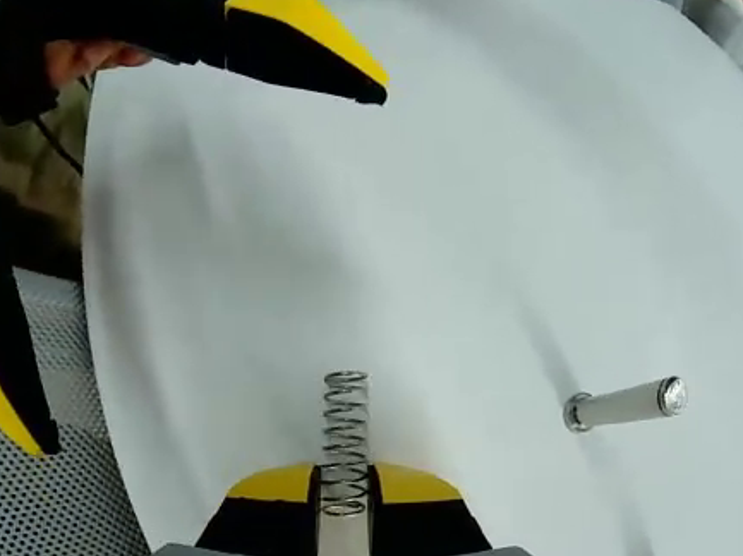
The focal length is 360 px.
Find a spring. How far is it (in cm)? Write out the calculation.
Pixel: (349, 410)
Edge pixels: (323, 443), (368, 443)
Size in the image = 368 - 323 = 45 px
Real size ≈ 1.6 cm
Distance = focal length · real size / size in the image = 360 · 1.6 / 45 = 12.8 cm
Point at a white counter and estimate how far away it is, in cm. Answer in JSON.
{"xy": [489, 210], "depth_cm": 15.5}
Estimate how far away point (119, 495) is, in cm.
14.2
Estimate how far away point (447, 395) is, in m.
0.13
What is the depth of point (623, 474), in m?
0.11
